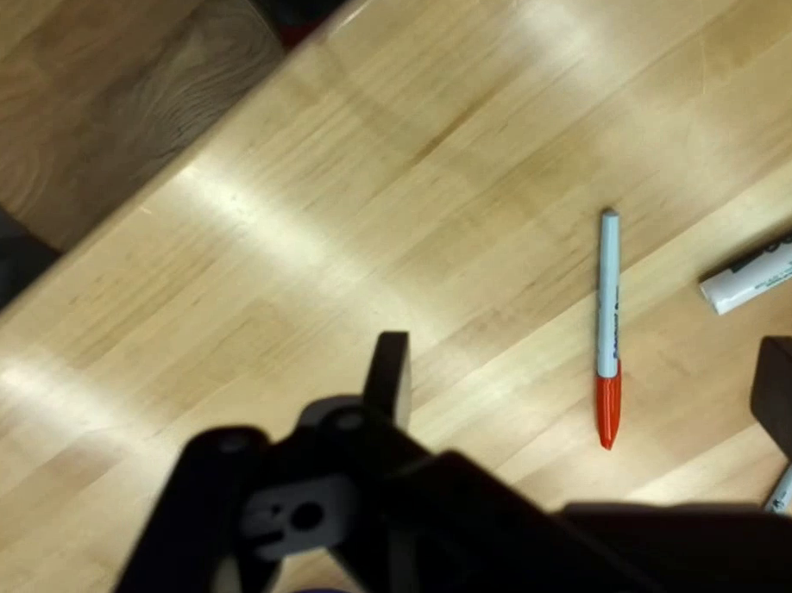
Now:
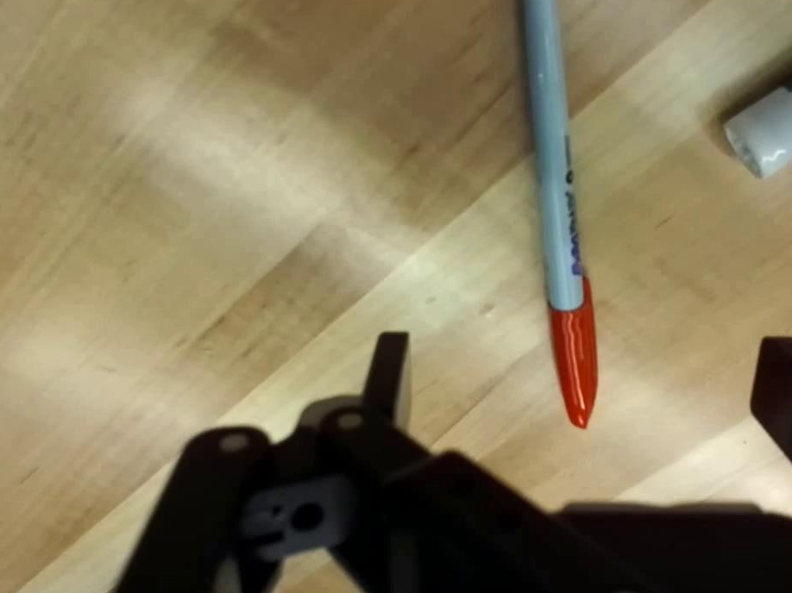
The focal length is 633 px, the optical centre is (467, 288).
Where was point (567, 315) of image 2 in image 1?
[607, 380]
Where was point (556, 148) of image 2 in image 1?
[611, 291]
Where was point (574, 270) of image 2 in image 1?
[614, 354]
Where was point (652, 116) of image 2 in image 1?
[662, 276]
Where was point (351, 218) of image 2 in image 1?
[490, 318]
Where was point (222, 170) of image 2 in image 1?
[426, 288]
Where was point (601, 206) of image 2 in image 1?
[630, 320]
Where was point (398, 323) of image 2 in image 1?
[503, 380]
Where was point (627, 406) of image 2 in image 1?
[636, 437]
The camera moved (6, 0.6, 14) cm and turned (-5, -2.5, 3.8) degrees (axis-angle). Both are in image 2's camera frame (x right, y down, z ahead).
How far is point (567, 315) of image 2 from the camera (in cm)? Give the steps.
Same point in image 1: (607, 380)
Lens distortion: small
With the camera's turn undone = (607, 380) rotated by (5, 2.5, -3.8) degrees = (639, 314)
Shift in x = 639 - 567 = 72 px
Pixels from centre = 639 - 467 = 172 px
Depth = (focal length * move right - pixels from centre * move ahead) / shift = (633 * 6 - 172 * 14) / 72 = (3798 - 2408) / 72 = 1390 / 72 = 19.3 cm
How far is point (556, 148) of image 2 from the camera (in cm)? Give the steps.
Same point in image 1: (611, 291)
Lens distortion: small
With the camera's turn undone = (611, 291) rotated by (5, 2.5, -3.8) degrees = (639, 225)
Shift in x = 639 - 556 = 83 px
Pixels from centre = 639 - 467 = 172 px
Depth = (focal length * move right - pixels from centre * move ahead) / shift = (633 * 6 - 172 * 14) / 83 = (3798 - 2408) / 83 = 1390 / 83 = 16.7 cm
